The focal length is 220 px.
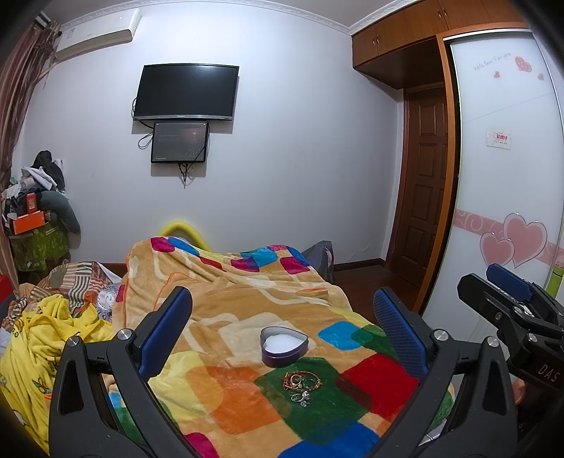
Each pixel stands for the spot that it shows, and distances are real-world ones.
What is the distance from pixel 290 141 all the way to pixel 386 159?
1098 millimetres

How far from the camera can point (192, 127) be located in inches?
49.91

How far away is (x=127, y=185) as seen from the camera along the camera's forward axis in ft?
4.129

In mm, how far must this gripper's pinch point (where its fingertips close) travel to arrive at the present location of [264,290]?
511

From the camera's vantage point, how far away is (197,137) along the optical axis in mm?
1300

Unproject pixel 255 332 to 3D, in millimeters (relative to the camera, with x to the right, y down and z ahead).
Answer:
(-62, 244, 458)

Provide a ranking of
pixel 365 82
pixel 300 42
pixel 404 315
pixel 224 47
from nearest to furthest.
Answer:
pixel 404 315 < pixel 224 47 < pixel 300 42 < pixel 365 82

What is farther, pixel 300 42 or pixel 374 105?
pixel 374 105

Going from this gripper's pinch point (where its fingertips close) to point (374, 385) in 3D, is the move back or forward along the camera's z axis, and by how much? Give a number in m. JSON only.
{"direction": "forward", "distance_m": 0.158}

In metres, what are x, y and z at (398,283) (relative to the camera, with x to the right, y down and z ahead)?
(1.171, 0.570, 1.910)

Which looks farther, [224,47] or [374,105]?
[374,105]

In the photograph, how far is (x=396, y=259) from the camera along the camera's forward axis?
2.097 m

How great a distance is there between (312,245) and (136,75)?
2.089 m

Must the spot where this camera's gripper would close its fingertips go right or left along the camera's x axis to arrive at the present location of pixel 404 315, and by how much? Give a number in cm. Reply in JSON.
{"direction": "right", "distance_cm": 5.6}

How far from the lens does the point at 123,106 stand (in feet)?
3.540

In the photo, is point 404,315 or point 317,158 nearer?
point 404,315

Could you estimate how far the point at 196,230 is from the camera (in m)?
1.539

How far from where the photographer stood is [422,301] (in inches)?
43.91

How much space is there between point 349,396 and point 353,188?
1872 mm

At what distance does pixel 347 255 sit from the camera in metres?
2.132

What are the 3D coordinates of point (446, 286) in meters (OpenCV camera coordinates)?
(0.982, 0.355, 0.994)

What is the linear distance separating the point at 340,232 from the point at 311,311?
1.550 m

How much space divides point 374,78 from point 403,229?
161.9 centimetres

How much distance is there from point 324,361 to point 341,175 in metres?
1.722

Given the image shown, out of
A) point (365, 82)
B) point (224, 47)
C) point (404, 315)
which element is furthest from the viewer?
point (365, 82)

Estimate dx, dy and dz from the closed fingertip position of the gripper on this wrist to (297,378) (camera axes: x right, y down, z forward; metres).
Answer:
(0.027, 0.239, 0.190)

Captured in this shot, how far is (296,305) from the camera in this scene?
572 mm
